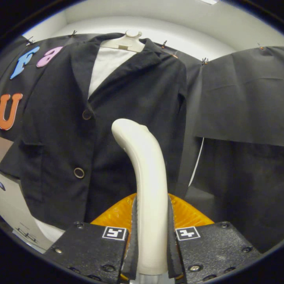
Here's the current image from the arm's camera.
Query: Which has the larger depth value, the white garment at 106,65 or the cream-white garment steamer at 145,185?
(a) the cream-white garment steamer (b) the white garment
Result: b
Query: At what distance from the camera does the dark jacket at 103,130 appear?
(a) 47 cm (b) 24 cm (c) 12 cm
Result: b
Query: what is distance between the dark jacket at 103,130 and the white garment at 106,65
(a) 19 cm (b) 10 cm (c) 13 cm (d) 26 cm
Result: a
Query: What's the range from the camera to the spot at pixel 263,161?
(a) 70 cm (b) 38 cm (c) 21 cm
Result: b
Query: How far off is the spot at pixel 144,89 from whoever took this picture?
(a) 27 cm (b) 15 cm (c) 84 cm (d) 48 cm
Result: a
